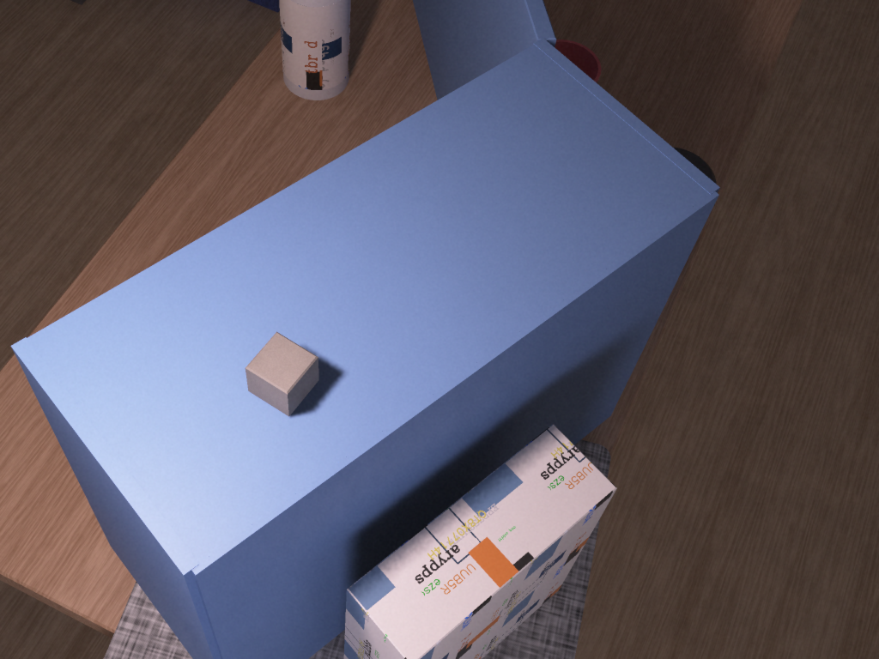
More than 1400 millimetres between the camera and the block at (282, 373)? Write 1 for yes and 0 for no.
Answer: 0
I want to know how far the spot at (78, 403) is from the camera. In millimeters, please.
Answer: ~570 millimetres
Determine whether the spot at (9, 232) or the spot at (573, 526) is closer to the camera.
Answer: the spot at (573, 526)
How far is the spot at (577, 394) from where the picture was taken in millimeters?
Answer: ~806 millimetres
Find the distance between the spot at (100, 256) and the camera. In millimeters, please.
Answer: ~992 millimetres
From the camera's point of view, is the spot at (87, 30) or the spot at (404, 231) farther away?
Answer: the spot at (87, 30)
Using depth, how far is the spot at (404, 231) from the spot at (573, 526) in millimeters?
Answer: ~213 millimetres
